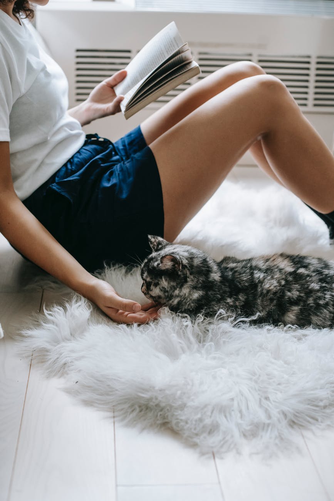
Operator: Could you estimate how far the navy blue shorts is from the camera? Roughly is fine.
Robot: 1.5 m
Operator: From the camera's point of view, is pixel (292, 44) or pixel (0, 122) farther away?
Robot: pixel (292, 44)
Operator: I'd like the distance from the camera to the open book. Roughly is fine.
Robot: 1.4 m
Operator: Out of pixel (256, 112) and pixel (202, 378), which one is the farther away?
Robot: pixel (256, 112)
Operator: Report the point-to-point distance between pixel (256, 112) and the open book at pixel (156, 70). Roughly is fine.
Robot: 0.2 m
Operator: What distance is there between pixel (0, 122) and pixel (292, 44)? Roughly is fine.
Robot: 1.1 m
